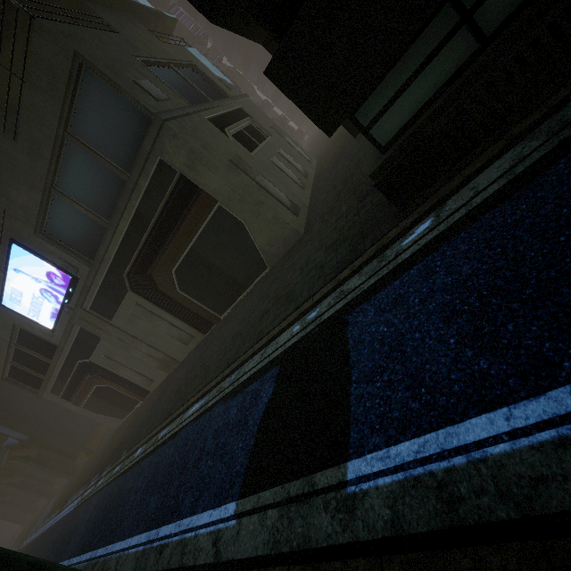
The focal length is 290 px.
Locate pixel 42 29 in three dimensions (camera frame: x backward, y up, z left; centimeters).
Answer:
(-834, 747, 711)

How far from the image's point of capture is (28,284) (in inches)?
572

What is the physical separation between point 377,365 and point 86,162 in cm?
1253

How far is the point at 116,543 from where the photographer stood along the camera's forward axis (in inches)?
311

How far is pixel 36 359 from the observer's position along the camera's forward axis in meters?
19.4

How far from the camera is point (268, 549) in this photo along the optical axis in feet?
11.6

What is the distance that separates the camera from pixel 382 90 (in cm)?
489

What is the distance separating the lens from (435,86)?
476 cm

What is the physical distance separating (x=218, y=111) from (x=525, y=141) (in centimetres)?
1290

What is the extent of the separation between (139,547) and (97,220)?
11321mm

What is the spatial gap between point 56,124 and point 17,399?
28227mm

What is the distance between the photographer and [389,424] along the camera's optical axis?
3148 mm

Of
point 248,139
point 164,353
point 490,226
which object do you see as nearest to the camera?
point 490,226

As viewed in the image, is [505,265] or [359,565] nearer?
[359,565]

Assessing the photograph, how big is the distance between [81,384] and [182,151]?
1896cm

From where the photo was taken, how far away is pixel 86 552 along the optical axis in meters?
9.77

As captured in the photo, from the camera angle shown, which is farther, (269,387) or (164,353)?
(164,353)

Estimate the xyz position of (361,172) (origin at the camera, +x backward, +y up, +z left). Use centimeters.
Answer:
(-958, 379, -256)

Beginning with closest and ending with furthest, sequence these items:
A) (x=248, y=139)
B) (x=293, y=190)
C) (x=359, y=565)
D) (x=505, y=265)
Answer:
(x=359, y=565) → (x=505, y=265) → (x=293, y=190) → (x=248, y=139)

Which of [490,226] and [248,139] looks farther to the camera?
[248,139]

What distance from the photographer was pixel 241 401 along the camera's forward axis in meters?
6.70

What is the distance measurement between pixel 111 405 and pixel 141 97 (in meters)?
21.1

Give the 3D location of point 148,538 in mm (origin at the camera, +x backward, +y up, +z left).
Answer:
(-6422, -5689, 3080)
